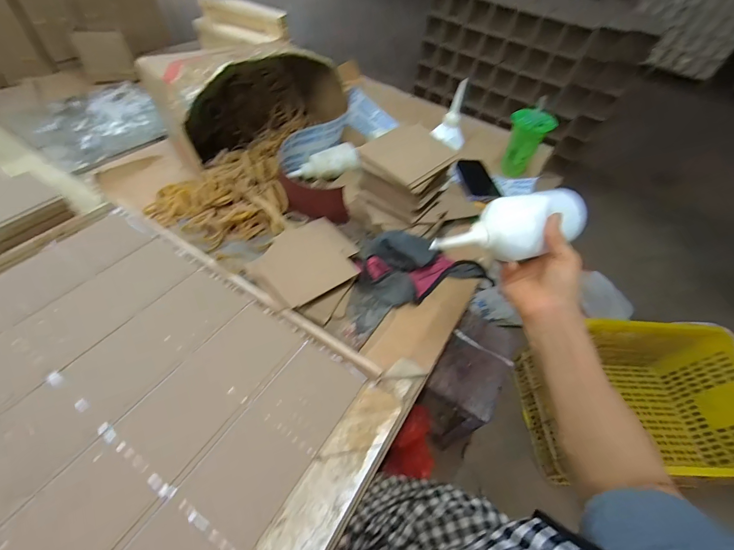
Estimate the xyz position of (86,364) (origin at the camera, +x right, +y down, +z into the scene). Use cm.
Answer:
(-35.2, 11.2, 40.5)

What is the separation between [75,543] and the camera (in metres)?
0.307

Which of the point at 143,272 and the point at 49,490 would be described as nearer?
the point at 49,490

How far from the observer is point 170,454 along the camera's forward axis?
357 mm

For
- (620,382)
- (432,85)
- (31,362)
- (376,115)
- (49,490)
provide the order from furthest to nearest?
(432,85) → (620,382) → (376,115) → (31,362) → (49,490)

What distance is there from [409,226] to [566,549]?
392mm

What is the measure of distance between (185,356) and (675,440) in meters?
1.535

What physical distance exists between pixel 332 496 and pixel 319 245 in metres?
0.331

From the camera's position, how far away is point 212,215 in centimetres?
54.5

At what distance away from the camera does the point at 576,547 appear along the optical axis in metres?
0.206

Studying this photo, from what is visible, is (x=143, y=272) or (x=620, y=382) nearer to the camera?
(x=143, y=272)

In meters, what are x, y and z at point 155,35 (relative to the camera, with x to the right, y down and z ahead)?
(-0.685, -0.778, 1.046)

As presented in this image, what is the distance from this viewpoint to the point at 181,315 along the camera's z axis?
460 millimetres

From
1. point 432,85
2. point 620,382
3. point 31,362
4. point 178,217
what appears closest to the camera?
point 31,362

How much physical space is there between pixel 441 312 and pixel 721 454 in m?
1.228

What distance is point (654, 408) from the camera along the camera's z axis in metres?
1.159

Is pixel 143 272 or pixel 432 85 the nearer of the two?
pixel 143 272

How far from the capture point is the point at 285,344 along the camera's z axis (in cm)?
44.4

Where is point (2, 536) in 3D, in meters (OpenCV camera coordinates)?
(-0.338, 0.242, 0.299)

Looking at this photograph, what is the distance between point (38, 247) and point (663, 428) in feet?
5.817

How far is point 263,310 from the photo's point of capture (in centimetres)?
47.2

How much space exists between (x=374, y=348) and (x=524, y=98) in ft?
5.652

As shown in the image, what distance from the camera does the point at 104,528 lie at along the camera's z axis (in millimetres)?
317
